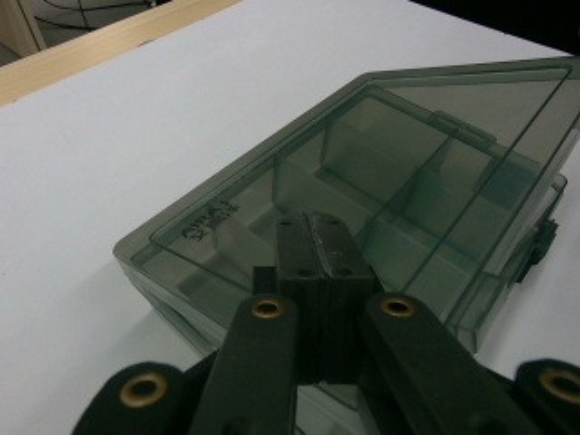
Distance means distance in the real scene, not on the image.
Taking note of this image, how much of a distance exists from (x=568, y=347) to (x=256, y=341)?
0.674 ft

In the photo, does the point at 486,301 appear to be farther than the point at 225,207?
No

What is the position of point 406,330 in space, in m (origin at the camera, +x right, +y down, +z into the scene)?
(0.019, 0.018, 0.064)

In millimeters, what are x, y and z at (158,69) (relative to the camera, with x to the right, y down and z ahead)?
(-114, -127, 334)

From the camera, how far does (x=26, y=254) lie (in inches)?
8.23

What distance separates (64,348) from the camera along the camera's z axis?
17.9 centimetres

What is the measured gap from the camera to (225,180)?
0.199 m

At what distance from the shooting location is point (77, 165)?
255 mm

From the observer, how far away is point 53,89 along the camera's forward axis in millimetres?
305

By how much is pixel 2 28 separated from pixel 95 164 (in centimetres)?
158.0

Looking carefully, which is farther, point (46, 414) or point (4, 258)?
point (4, 258)

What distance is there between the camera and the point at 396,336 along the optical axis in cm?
6.2

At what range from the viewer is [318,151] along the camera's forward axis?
247 mm

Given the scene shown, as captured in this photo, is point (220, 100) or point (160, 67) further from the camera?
point (160, 67)

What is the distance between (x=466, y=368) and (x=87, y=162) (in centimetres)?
26.5

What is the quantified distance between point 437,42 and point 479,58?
4.4 cm

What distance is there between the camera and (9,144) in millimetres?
262
